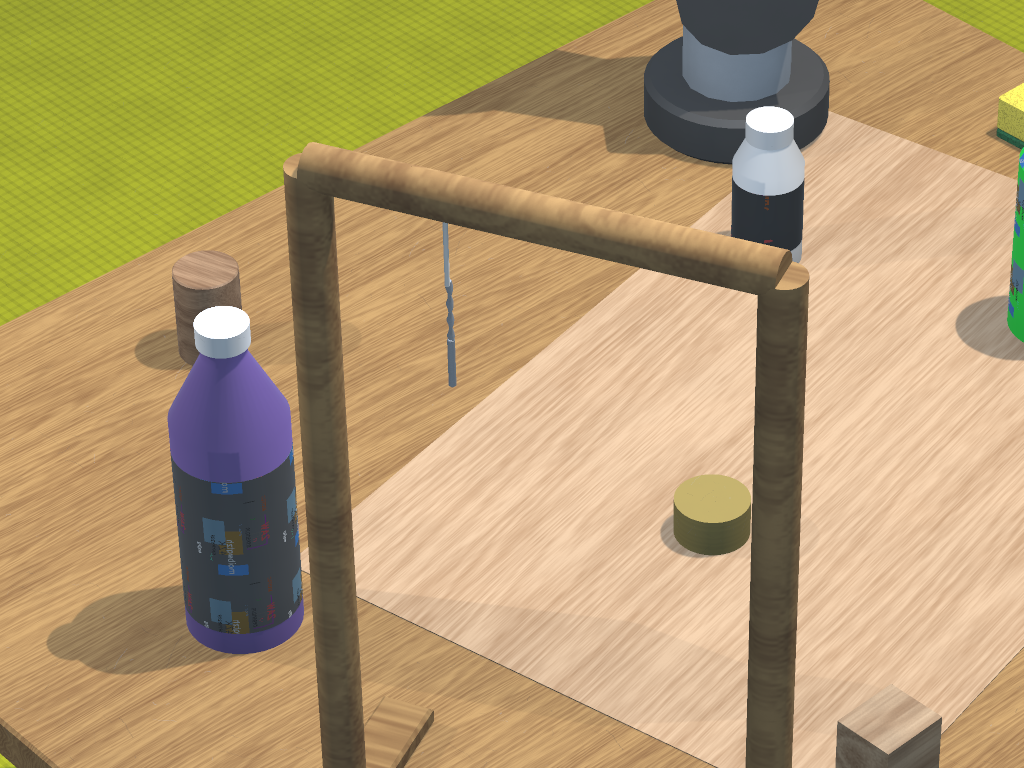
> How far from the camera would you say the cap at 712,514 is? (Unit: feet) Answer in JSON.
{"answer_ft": 7.1}
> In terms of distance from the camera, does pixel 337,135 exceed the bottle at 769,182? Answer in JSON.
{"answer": true}
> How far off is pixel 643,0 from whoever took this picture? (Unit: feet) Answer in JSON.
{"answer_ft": 14.3}
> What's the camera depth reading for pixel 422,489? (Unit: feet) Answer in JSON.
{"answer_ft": 7.3}
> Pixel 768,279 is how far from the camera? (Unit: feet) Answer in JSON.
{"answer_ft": 5.5}
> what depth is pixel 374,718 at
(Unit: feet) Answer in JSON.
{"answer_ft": 6.8}
